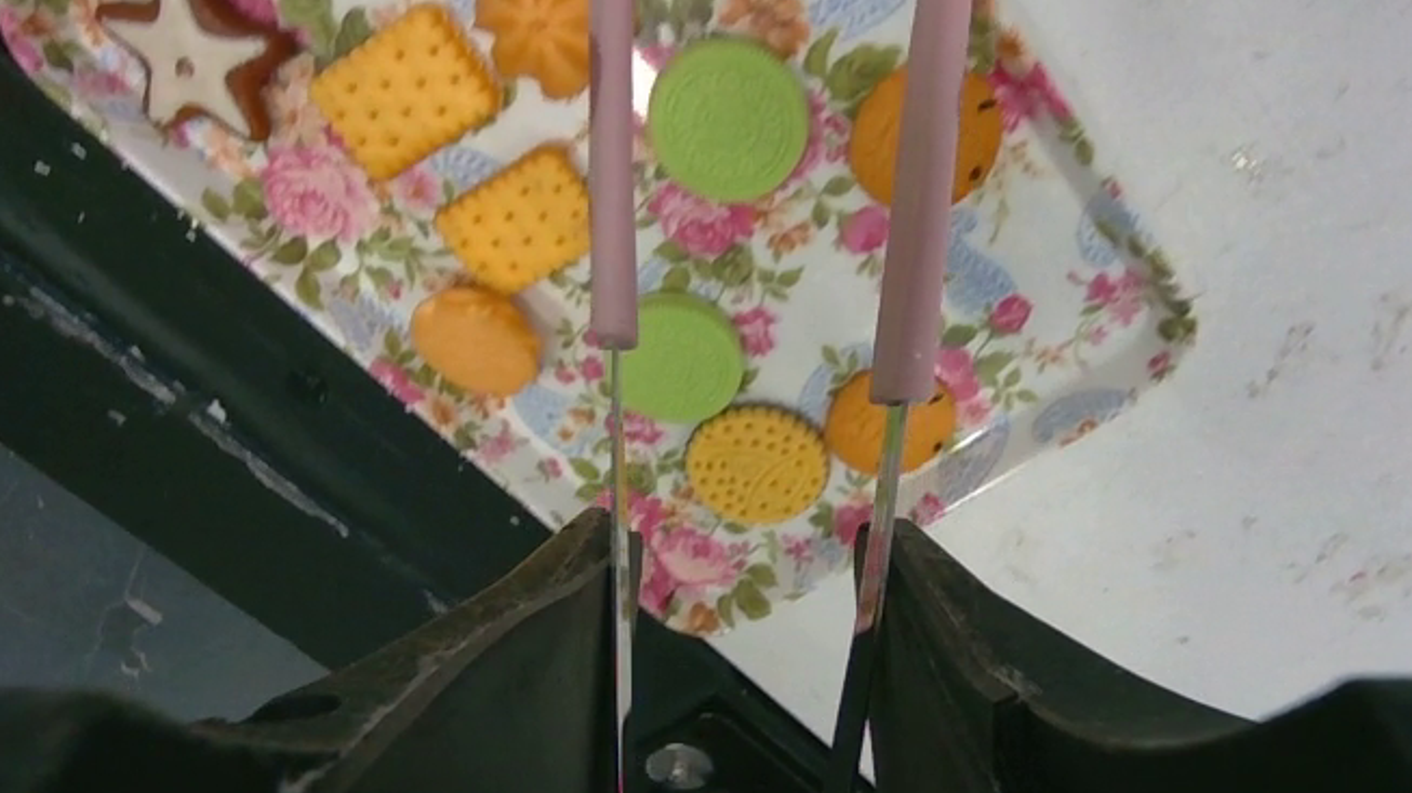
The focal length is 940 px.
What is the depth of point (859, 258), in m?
0.285
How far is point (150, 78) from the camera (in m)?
0.257
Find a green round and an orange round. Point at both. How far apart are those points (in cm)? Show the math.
Green round: pixel (727, 98), depth ≈ 25.4 cm
Orange round: pixel (874, 124), depth ≈ 25.9 cm
Difference in the image plane ≈ 4.1 cm
Depth difference = 25.9 − 25.4 = 0.5 cm
Distance = √(difference in the image plane² + depth difference²) = √(4.1² + 0.5²) = 4.1 cm
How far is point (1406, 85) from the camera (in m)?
0.255
